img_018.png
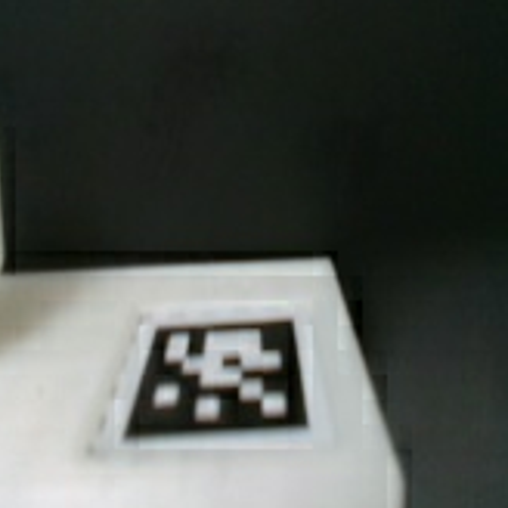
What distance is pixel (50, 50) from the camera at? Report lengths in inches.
3.4 inches.
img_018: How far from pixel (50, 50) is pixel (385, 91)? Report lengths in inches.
2.3 inches.
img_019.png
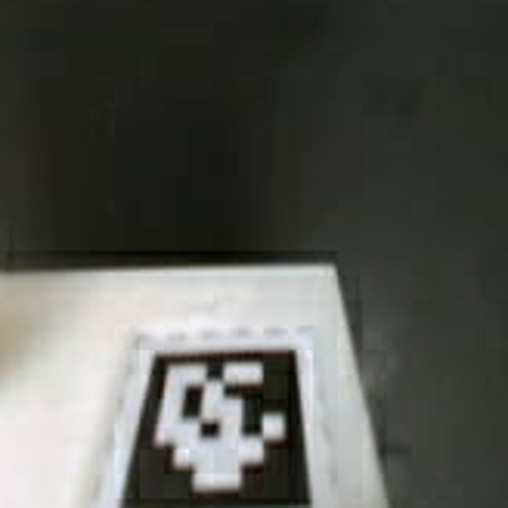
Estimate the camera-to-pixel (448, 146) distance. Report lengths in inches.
5.1 inches.
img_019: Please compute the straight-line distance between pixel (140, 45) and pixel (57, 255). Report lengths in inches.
1.6 inches.
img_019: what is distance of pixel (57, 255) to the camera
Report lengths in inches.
5.4 inches.
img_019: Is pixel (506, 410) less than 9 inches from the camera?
Yes.
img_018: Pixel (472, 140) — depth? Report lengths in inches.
3.5 inches.
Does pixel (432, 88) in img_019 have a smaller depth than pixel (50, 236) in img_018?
No.
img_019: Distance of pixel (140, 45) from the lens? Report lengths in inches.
4.9 inches.
